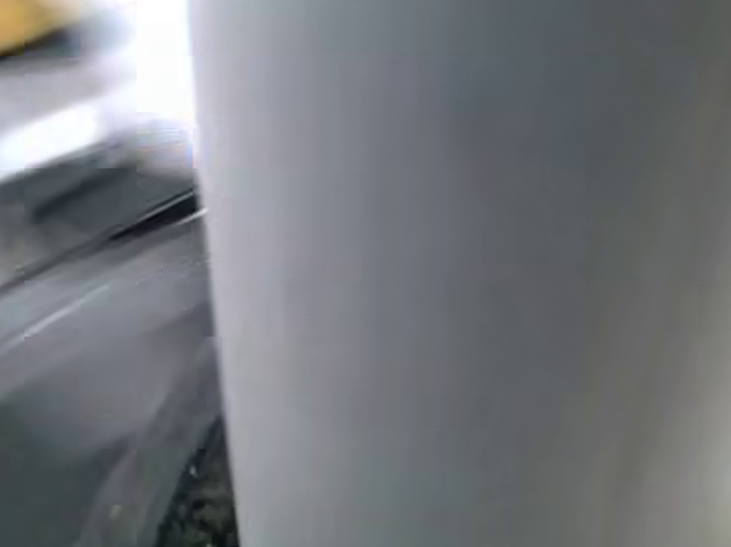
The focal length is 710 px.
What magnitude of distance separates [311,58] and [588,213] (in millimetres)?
21

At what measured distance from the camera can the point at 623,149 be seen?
1.73 inches

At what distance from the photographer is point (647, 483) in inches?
2.22

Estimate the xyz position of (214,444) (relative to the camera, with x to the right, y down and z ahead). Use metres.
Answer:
(-0.013, 0.015, 0.063)

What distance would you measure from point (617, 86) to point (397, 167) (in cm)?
1.4

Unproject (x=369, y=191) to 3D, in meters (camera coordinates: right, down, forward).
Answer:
(0.000, -0.006, 0.048)

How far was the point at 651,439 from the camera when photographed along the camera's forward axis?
0.054 m

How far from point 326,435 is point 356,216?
0.061 ft

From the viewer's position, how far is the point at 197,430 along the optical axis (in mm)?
64

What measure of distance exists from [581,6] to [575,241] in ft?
0.048

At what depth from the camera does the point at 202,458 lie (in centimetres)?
6.2

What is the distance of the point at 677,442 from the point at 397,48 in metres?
0.036

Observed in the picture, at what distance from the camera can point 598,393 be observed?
0.052m

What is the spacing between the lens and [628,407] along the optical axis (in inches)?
2.07

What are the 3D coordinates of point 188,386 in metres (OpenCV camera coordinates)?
(-0.017, 0.011, 0.068)

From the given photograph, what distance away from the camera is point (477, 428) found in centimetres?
5.4

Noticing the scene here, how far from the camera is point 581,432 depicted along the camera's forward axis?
2.11 inches

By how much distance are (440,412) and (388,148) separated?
21mm
